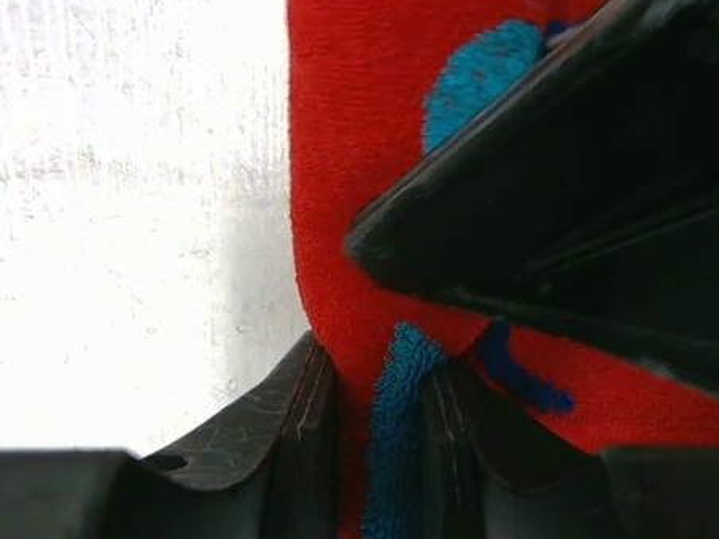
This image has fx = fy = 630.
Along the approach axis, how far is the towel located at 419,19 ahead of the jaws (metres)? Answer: 0.013 m forward.
